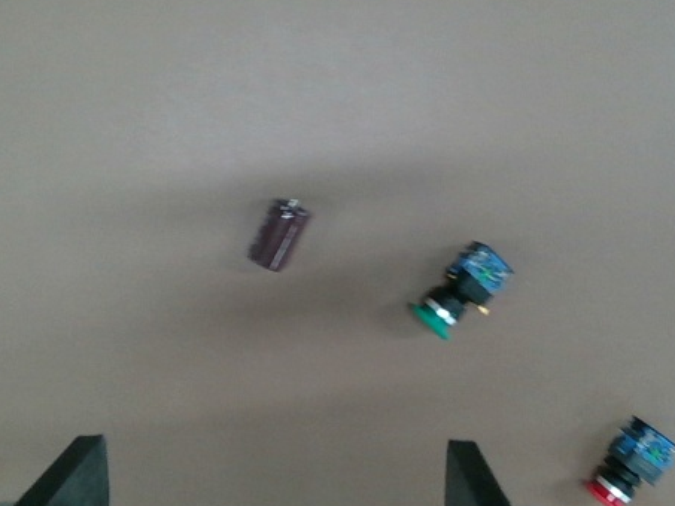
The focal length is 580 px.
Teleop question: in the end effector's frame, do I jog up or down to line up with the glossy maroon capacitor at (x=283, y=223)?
up

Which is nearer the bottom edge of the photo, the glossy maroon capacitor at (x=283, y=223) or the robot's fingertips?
the robot's fingertips

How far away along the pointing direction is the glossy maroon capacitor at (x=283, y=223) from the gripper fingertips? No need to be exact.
approximately 28 centimetres

